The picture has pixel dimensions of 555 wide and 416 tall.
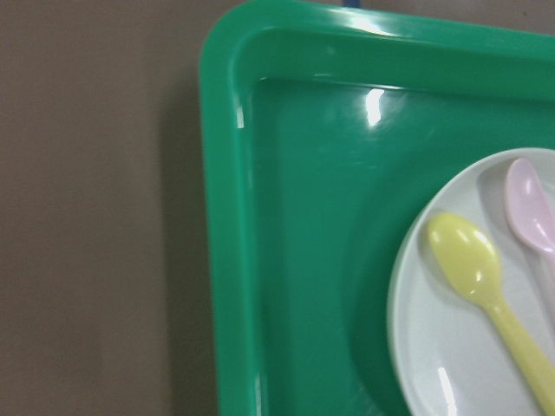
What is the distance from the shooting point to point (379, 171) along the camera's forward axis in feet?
0.705

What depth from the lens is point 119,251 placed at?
18.2 centimetres

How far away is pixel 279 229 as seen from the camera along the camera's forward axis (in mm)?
198

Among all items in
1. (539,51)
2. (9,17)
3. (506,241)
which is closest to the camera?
(9,17)

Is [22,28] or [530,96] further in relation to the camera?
[530,96]

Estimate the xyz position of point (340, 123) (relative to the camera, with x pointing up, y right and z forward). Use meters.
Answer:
(0.045, 0.033, 0.211)

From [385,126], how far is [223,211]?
10.9 centimetres

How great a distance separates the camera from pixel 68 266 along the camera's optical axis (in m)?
0.176

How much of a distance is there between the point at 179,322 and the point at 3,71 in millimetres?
136

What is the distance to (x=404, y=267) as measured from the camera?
0.676ft

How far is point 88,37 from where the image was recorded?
0.185 meters

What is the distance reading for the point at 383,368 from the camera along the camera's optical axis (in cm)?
20.6

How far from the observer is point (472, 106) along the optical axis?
234 mm

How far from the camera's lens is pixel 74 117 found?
18.1 centimetres

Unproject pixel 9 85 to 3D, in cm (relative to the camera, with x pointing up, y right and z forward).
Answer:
(5.5, -11.7, 17.5)

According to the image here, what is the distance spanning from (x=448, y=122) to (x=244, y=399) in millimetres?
180

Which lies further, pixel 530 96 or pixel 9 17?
pixel 530 96

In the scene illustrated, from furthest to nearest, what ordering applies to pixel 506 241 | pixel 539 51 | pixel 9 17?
pixel 506 241
pixel 539 51
pixel 9 17

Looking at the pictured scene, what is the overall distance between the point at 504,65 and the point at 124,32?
0.631 feet

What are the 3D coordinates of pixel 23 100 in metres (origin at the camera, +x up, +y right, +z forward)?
(0.048, -0.112, 0.176)

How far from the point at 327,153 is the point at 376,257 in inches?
2.37

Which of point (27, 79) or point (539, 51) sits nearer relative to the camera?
point (27, 79)

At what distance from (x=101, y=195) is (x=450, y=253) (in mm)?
175
